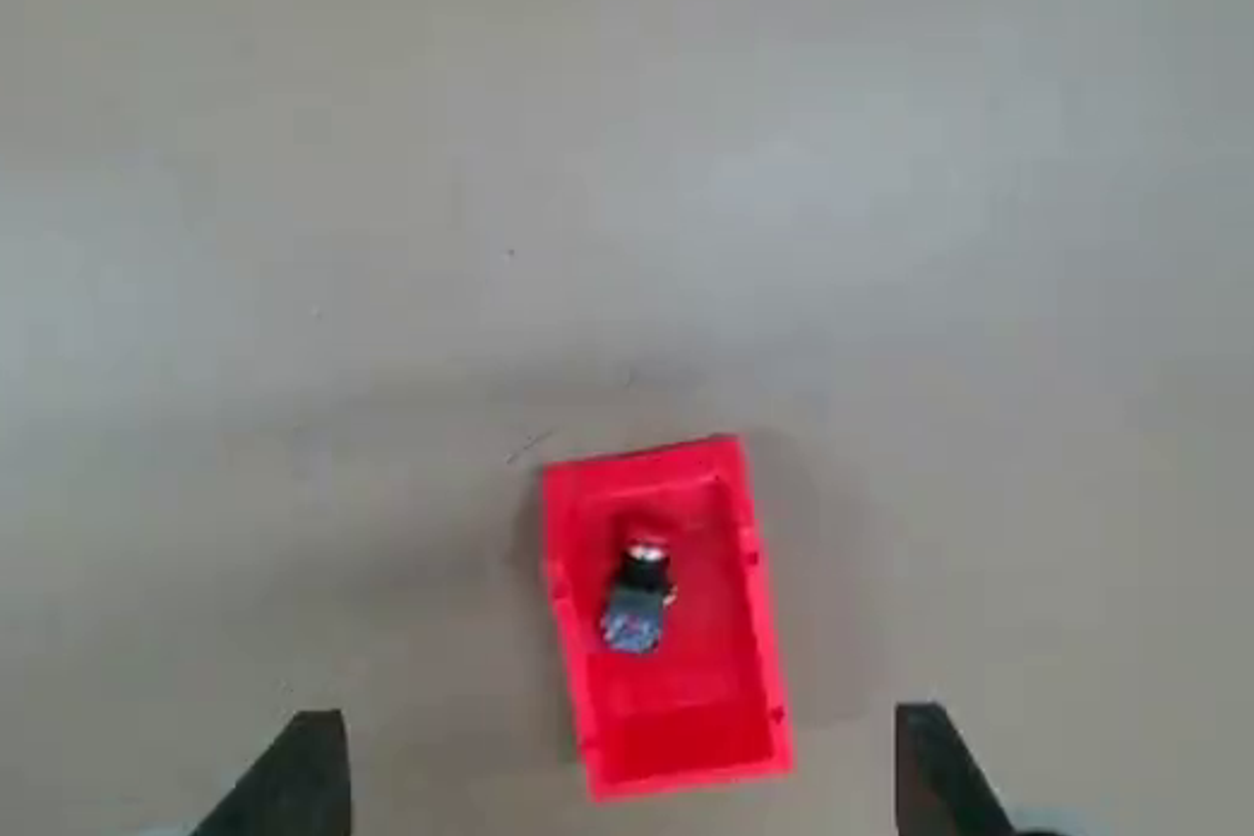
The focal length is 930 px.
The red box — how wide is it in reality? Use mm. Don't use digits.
One hundred fifteen millimetres.
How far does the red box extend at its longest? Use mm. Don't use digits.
One hundred eighty-eight millimetres.
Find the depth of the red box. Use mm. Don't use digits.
Five hundred sixty-two millimetres.
